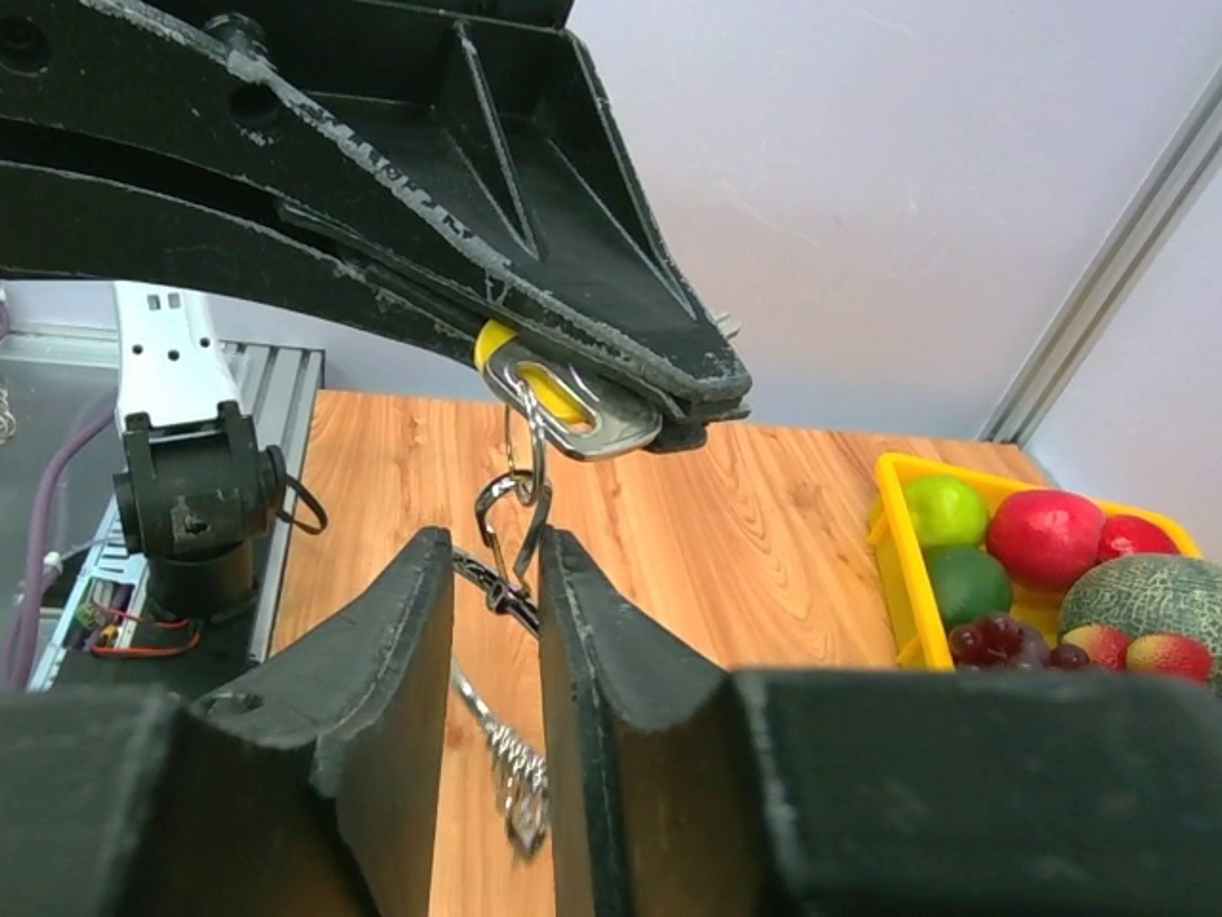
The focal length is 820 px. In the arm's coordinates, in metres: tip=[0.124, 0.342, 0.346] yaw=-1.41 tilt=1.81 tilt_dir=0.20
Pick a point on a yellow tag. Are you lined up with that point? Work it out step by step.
Yellow tag: pixel (497, 335)
Where the gripper would land, going straight down: (465, 552)
Gap right in the picture ≈ -0.002 m
Gap up in the picture ≈ 0.001 m
Picture right, in the arm's axes = (cos(yaw), sin(yaw)) = (cos(-1.41), sin(-1.41)) = (0.160, -0.987)
Picture up, in the arm's axes = (-sin(yaw), cos(yaw)) = (0.987, 0.160)
Move = gap right · picture right + gap up · picture up = -0.002 · (0.160, -0.987) + 0.001 · (0.987, 0.160) = (0.001, 0.002) m
New position = tip + move = (0.124, 0.342) + (0.001, 0.002) = (0.125, 0.344) m
Distance to move = √(0.001² + 0.002²) = 0.002 m
Lined up (within 0.02 m)? 0.002 < 0.02, so yes
